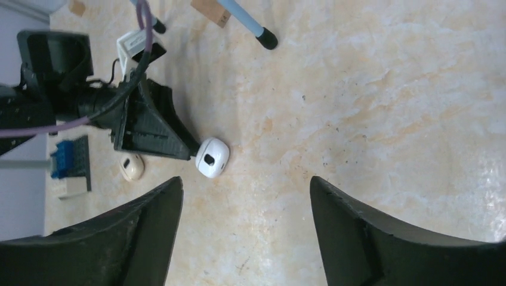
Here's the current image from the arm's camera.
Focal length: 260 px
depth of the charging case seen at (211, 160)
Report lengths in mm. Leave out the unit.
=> 353
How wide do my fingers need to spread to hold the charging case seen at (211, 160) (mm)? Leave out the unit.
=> 43
